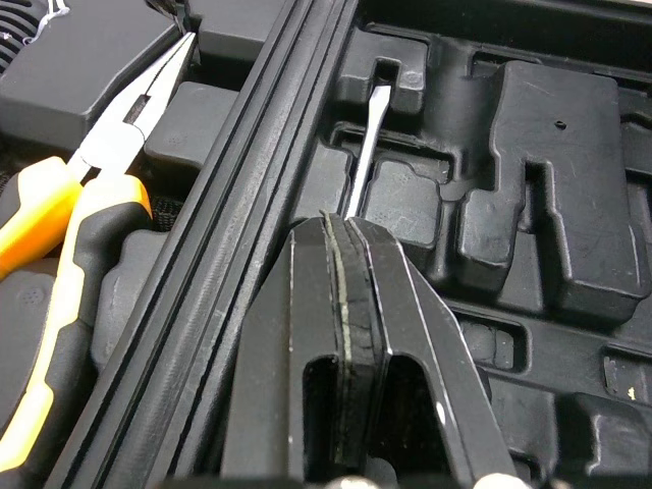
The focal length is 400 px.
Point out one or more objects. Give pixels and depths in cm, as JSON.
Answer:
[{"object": "flat-blade screwdriver", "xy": [362, 173], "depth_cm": 11.5}]

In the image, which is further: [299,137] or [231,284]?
[299,137]

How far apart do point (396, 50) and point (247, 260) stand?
0.095 metres

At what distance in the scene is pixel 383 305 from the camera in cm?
6.2

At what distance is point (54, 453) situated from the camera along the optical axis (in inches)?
3.05

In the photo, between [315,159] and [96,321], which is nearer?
[96,321]

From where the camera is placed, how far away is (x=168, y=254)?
0.286 feet

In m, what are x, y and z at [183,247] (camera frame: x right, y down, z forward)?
(-0.032, 0.001, 0.090)

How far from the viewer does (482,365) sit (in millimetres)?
99

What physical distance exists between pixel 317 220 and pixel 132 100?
78 millimetres

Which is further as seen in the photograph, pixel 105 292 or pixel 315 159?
pixel 315 159

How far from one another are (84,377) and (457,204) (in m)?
0.100

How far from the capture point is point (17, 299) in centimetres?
9.6

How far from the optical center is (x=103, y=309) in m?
0.087

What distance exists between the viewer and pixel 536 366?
97mm

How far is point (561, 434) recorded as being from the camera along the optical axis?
0.088m

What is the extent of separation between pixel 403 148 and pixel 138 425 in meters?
0.106

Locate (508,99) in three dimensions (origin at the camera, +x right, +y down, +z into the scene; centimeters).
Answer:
(5.7, -4.6, 12.5)
